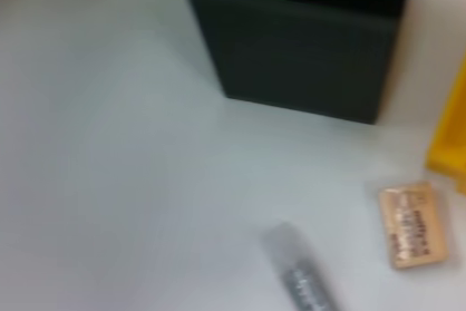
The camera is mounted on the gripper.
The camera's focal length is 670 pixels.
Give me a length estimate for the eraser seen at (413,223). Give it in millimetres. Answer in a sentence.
Taking its longest dimension, the eraser seen at (413,223) measures about 31 mm.
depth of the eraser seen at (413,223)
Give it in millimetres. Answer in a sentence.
The z-distance from the camera to the eraser seen at (413,223) is 273 mm.
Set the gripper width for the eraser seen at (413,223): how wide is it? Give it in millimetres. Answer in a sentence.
The width of the eraser seen at (413,223) is 22 mm.
